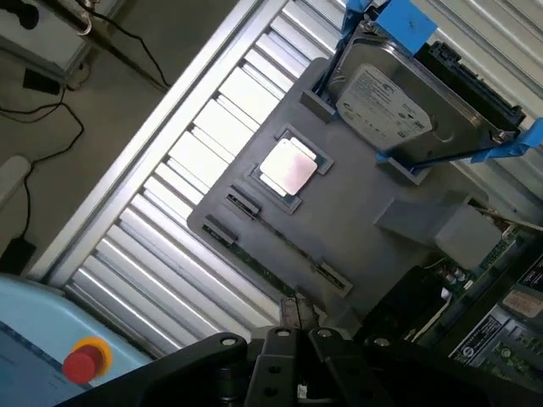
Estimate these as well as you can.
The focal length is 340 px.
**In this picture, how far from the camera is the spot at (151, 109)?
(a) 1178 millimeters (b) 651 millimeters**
a

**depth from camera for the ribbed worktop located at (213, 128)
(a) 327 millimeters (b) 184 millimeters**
a

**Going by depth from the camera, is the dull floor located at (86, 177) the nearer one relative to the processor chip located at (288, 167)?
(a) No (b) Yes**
a

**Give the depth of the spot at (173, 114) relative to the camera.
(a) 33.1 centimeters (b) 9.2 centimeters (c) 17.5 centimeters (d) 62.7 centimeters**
a

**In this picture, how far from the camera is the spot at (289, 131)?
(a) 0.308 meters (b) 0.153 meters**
a

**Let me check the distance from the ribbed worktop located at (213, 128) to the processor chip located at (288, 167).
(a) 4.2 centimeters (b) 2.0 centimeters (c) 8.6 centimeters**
c

